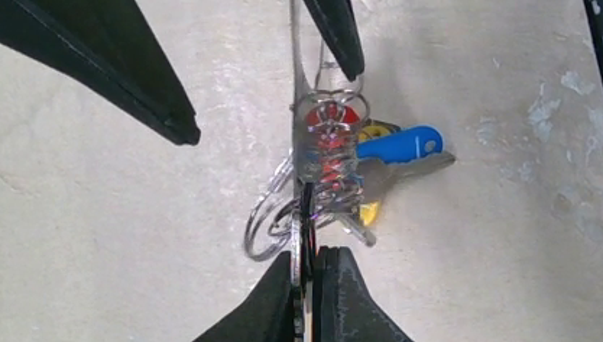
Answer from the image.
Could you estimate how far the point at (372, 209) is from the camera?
285 millimeters
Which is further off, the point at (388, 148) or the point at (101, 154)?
the point at (101, 154)
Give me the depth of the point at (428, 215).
276 millimeters
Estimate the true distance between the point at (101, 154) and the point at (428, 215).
175 millimeters
